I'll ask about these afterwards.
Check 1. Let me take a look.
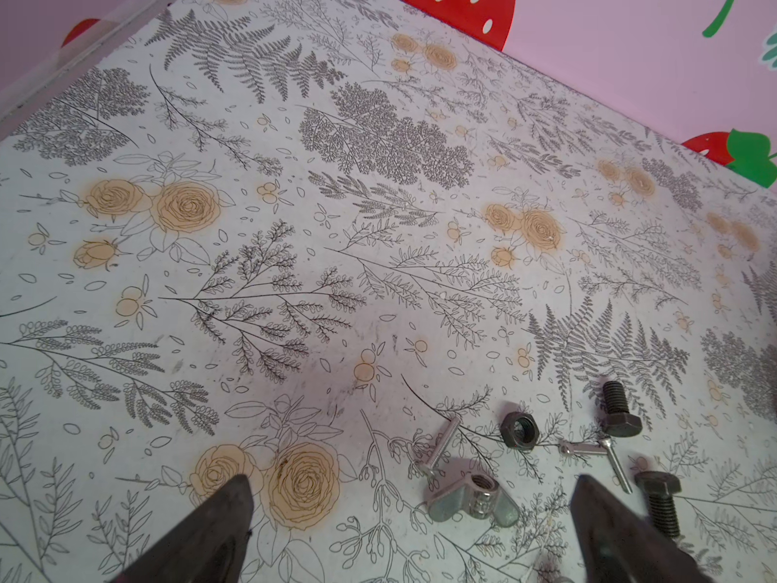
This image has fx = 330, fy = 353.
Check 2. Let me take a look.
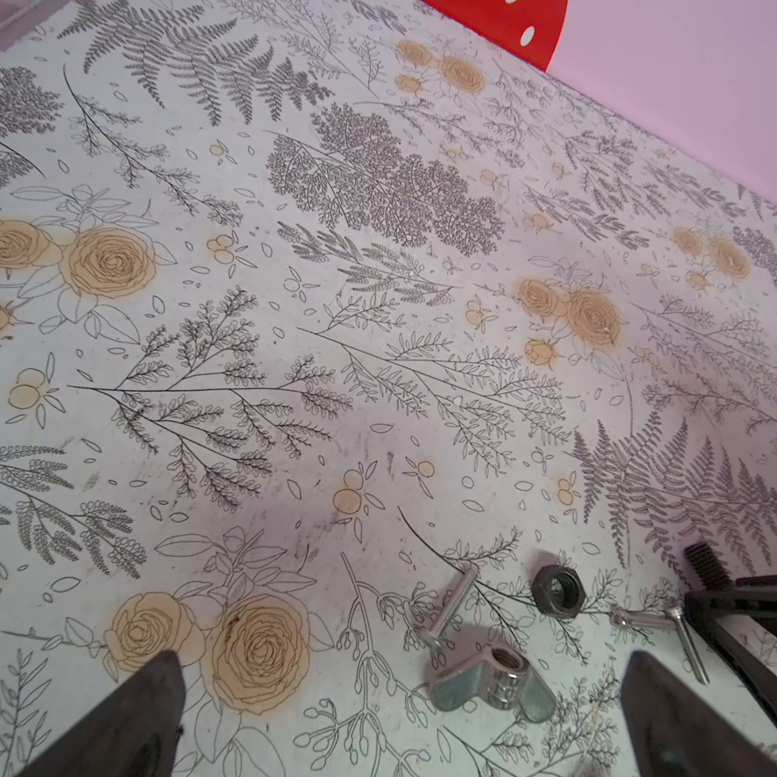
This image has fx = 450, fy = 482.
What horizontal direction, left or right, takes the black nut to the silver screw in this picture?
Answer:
Left
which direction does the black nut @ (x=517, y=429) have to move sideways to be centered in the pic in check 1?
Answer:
Left
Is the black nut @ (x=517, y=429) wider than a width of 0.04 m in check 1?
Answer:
No
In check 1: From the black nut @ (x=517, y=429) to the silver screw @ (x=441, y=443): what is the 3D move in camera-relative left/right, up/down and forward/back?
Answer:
0.051 m to the left, then 0.003 m down, then 0.014 m back
